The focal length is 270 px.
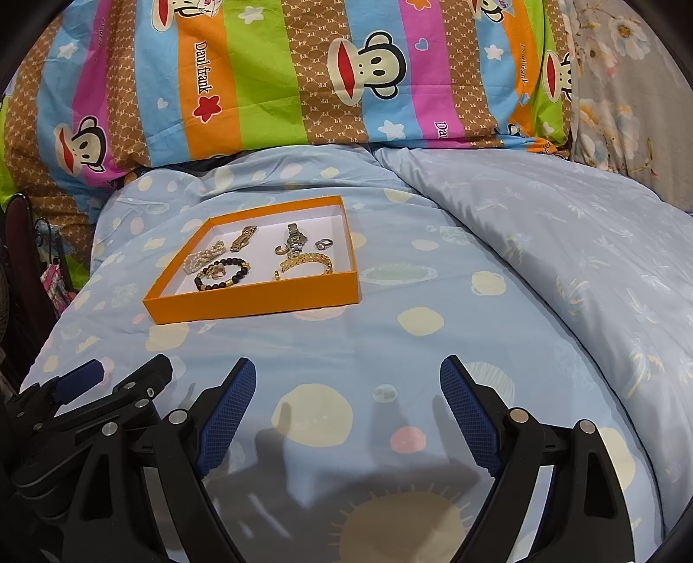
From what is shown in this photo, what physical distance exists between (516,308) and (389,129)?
551 millimetres

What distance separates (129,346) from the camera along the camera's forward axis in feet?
0.65

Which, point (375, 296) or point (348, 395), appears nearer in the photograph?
point (348, 395)

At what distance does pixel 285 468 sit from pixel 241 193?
1.598ft

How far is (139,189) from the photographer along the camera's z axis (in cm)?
49.3

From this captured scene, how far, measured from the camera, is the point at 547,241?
0.22 m

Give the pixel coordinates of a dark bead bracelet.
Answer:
(223,274)

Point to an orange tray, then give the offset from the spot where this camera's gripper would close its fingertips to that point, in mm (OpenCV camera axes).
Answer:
(256,301), offset (-77, -28, 83)

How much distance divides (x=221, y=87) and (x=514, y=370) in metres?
0.71

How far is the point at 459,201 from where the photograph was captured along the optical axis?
0.32 m

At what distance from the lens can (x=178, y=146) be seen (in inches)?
18.60

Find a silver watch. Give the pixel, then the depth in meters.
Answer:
(296, 238), 0.314 meters

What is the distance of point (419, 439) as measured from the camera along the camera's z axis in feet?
0.42

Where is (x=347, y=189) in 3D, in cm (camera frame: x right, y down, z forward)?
(-0.2, -17.4, 43.4)

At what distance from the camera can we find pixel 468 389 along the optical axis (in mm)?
81

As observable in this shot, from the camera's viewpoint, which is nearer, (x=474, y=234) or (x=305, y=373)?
(x=305, y=373)

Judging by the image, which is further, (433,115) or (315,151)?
(433,115)

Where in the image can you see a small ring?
(325,244)

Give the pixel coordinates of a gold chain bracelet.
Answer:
(308, 262)

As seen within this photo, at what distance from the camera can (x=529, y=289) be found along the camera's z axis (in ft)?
0.70

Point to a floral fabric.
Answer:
(628, 87)

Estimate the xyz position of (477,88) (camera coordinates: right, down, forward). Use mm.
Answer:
(365, -574, 530)

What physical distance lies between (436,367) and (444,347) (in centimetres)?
1.9
